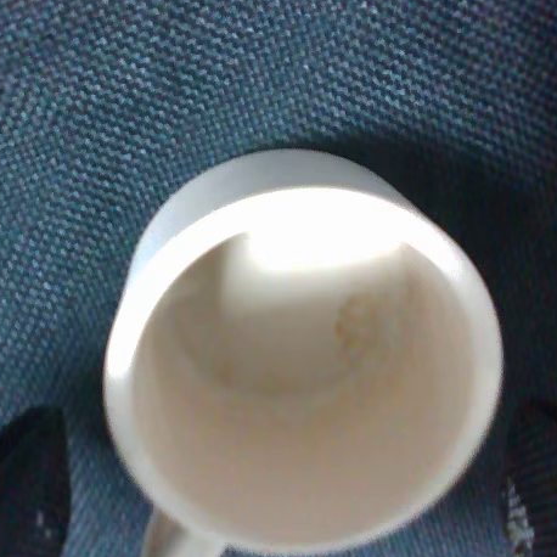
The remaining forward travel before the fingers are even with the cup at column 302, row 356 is 0.015 meters.
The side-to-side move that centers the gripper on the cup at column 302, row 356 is 0.004 meters to the right.
